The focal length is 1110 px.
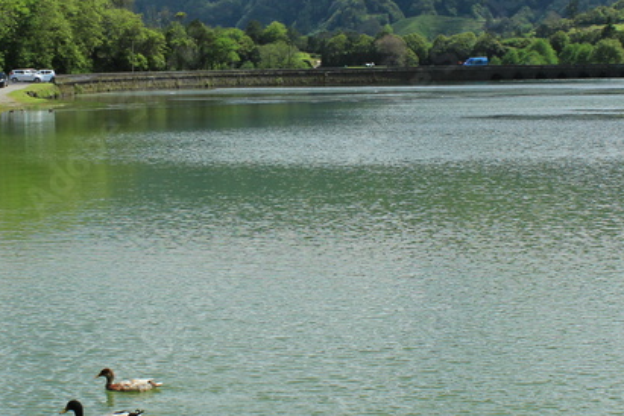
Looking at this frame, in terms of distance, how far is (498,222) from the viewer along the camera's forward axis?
30737 mm

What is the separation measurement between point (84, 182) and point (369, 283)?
68.7 feet

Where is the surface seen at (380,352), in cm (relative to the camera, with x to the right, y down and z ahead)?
(106, 226, 1777)

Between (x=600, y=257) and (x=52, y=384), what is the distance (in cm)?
1379

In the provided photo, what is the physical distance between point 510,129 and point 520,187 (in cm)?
3204

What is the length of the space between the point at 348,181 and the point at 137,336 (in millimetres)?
23415

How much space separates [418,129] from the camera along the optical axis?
236 ft

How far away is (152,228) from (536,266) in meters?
10.9

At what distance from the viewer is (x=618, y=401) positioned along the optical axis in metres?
15.3

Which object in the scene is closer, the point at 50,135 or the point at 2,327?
the point at 2,327

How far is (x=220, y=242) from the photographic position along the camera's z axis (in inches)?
1102

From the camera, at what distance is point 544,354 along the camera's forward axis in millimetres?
17609

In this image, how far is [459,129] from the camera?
70.9m

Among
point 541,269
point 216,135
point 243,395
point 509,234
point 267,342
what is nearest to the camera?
point 243,395

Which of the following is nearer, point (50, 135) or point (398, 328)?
point (398, 328)

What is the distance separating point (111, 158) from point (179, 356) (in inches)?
1394

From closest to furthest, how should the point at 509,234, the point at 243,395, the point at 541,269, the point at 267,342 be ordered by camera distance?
the point at 243,395
the point at 267,342
the point at 541,269
the point at 509,234

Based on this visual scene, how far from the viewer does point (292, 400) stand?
50.5 feet

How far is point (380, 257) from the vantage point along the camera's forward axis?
84.8 ft

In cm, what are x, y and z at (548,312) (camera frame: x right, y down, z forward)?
(422, 184, 2034)

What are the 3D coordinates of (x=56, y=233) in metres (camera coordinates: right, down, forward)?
(-6.86, 0.67, 29.71)

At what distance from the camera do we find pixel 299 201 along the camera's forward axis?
35798mm

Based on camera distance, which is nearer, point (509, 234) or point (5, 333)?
point (5, 333)
